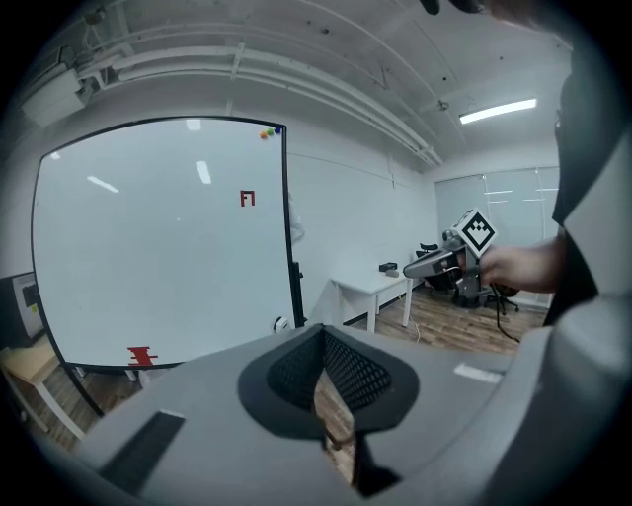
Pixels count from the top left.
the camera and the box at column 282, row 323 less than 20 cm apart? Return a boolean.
false
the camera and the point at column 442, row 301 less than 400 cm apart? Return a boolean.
true
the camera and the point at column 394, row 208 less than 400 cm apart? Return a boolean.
true
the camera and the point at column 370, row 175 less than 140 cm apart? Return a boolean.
false
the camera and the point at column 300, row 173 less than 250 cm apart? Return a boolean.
true
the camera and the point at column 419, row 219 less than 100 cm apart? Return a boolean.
false
